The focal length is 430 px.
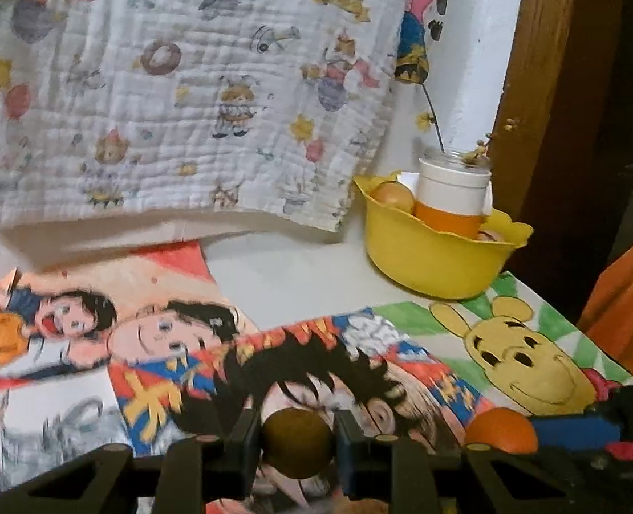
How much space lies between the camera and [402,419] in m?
0.308

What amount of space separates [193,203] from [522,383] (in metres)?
0.378

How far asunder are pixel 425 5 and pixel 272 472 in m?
0.559

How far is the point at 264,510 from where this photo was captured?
0.709 ft

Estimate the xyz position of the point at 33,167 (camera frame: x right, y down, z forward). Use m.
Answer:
(-0.226, -0.081, 0.283)

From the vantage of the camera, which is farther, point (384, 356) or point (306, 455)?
point (384, 356)

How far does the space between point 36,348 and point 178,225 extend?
0.194 m

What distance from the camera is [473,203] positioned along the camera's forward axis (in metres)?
0.453

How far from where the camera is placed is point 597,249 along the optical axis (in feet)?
2.106

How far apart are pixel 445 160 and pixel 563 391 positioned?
0.918ft

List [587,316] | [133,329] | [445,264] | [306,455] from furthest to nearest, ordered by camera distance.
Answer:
[587,316], [445,264], [133,329], [306,455]

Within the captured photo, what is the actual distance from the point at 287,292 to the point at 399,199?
0.556 ft

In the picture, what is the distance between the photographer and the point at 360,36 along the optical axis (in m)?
0.416

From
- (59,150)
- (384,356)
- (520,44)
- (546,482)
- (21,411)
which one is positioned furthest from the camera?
(520,44)

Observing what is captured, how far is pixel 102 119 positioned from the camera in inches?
12.73

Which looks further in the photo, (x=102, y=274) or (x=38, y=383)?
(x=102, y=274)

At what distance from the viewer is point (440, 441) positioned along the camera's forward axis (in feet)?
0.958

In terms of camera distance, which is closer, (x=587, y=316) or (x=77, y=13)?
(x=77, y=13)

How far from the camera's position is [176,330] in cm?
35.6

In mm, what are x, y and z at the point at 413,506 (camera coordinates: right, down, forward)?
(19, 45, 66)

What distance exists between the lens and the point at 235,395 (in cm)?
29.9

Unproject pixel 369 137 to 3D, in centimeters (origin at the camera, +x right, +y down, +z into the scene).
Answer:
(6.4, -14.5, 49.3)

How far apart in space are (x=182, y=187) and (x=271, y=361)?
0.194 m
